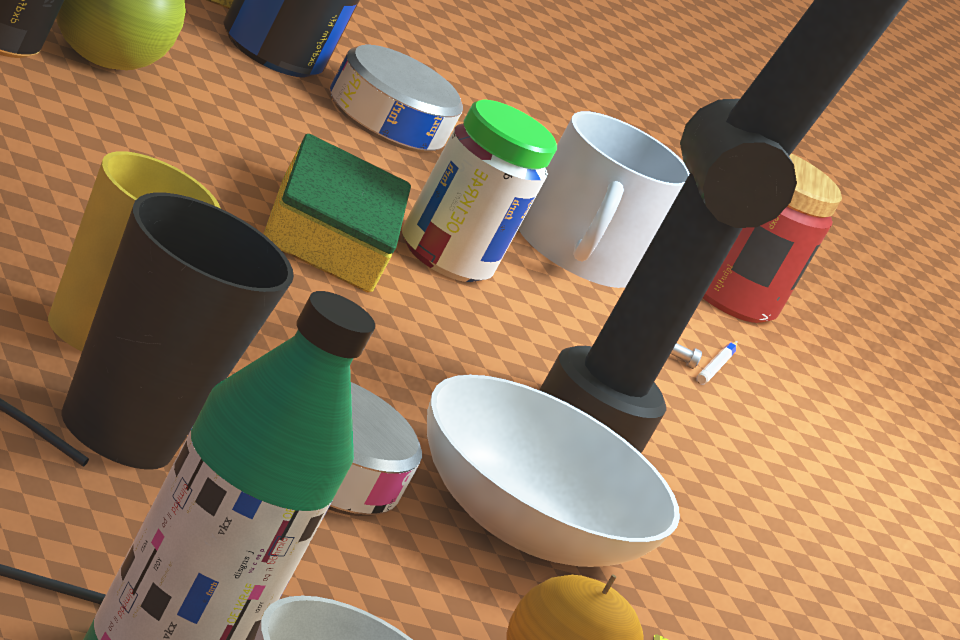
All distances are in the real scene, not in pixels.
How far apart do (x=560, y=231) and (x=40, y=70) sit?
0.35 m

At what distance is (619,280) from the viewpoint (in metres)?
2.07

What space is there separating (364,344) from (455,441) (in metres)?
0.40

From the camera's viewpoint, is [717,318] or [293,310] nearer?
[293,310]

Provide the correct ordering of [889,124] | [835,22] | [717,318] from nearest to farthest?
1. [835,22]
2. [717,318]
3. [889,124]

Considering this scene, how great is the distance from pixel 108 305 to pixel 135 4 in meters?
0.45

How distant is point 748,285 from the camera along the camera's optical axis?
2114 mm

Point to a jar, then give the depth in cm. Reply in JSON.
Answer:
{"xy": [479, 191], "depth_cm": 192.5}

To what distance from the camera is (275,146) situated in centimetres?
200.6

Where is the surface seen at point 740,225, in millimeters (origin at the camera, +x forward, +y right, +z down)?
(1780, 144, -52)

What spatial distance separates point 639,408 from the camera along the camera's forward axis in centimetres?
182.4

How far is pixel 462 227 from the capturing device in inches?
76.17

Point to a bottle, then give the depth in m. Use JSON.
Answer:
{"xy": [244, 489], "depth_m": 1.325}

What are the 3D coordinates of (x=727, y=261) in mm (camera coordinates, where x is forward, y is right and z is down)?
(2113, 162, -38)

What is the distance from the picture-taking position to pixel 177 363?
4.997ft

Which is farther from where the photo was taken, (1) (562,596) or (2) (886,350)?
(2) (886,350)

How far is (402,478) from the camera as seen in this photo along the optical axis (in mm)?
1621

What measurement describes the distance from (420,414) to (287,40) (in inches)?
16.74

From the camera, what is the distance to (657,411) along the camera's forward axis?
1835 mm
